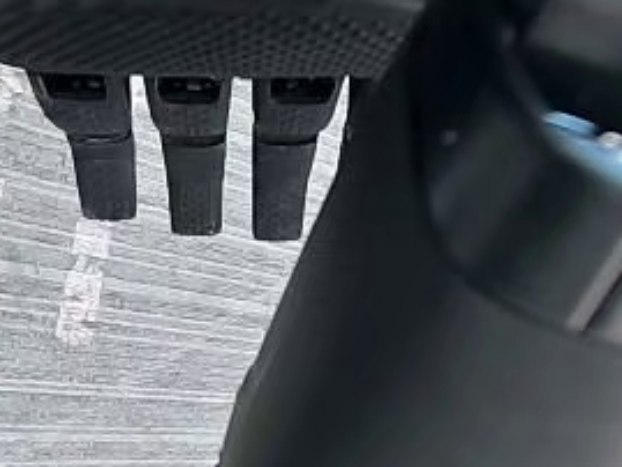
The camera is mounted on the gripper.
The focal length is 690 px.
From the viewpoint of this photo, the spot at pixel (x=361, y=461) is 2.0 inches away.
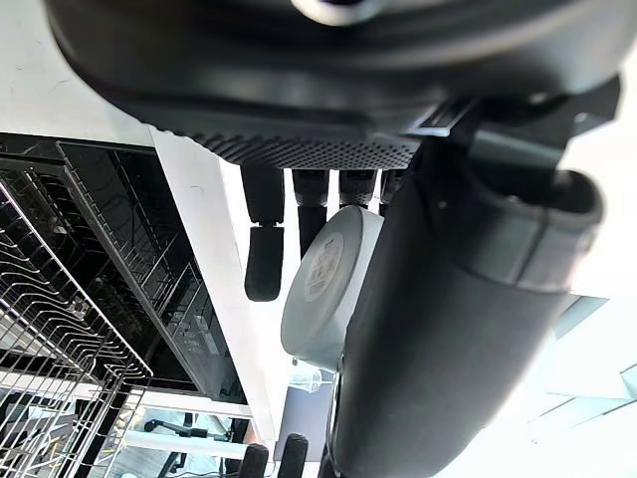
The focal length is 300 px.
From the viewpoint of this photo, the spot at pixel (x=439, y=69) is 1.6 inches away.
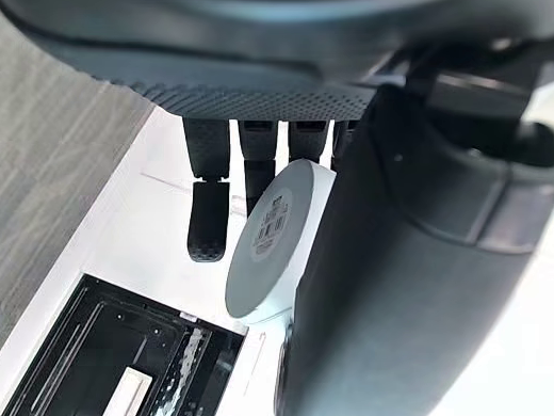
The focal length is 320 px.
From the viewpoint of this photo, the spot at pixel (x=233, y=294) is 4.7 inches away.
